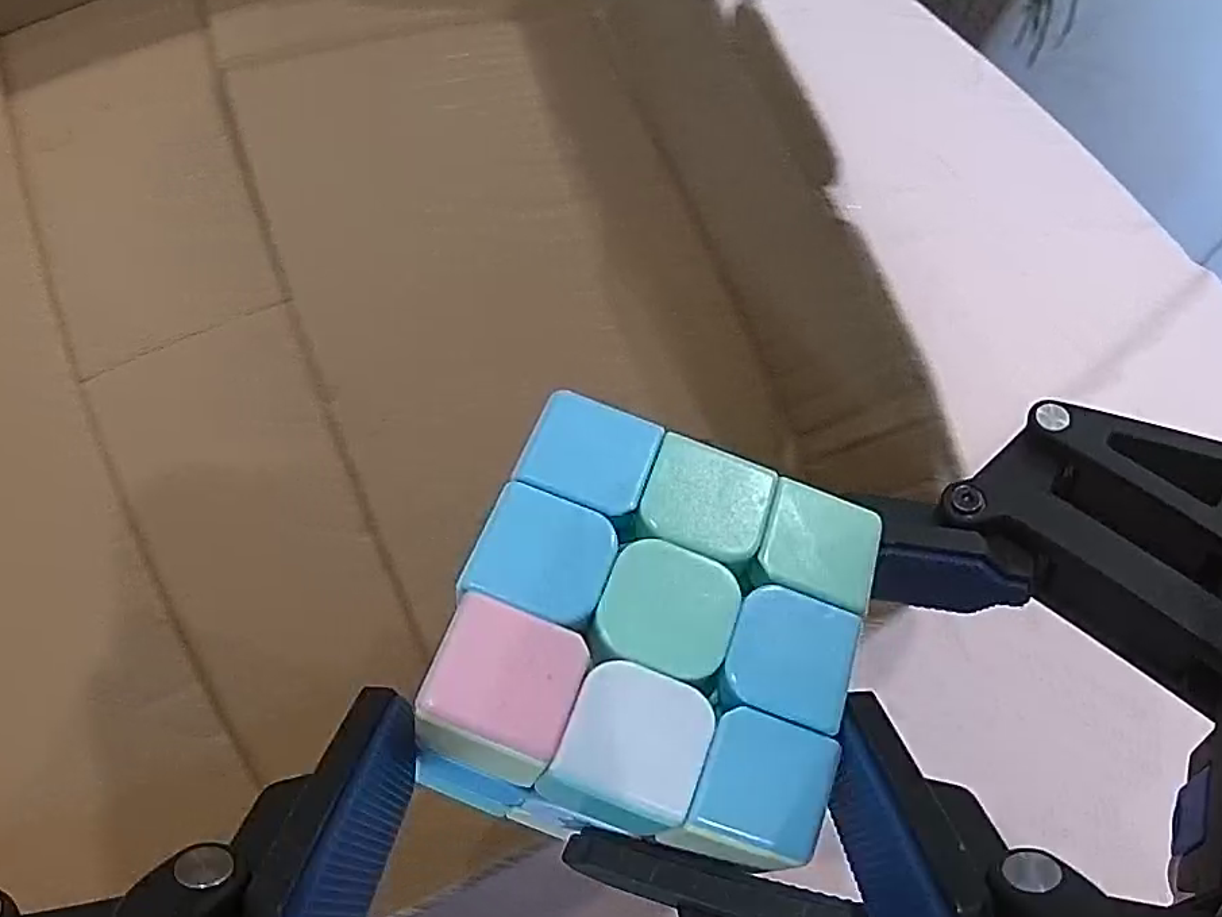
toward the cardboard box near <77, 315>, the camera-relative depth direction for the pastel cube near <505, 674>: farther
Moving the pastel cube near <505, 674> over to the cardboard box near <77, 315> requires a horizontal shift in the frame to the left.
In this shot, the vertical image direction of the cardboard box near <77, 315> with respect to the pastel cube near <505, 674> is up.
